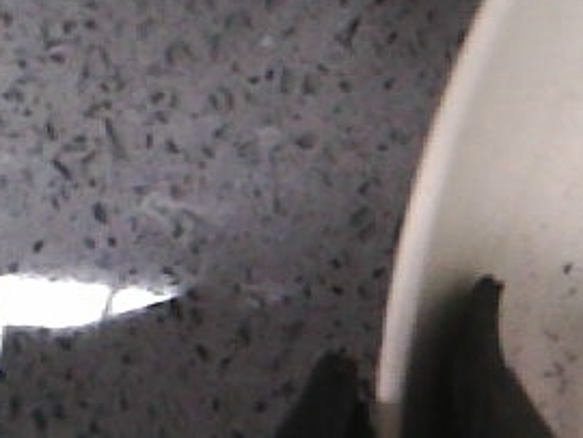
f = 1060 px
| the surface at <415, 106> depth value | 6.3 inches. |
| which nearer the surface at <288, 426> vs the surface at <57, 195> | The surface at <288, 426>. |
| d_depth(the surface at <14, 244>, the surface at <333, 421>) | 1.9 inches. |
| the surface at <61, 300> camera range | 6.1 inches. |
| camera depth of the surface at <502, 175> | 5.4 inches. |
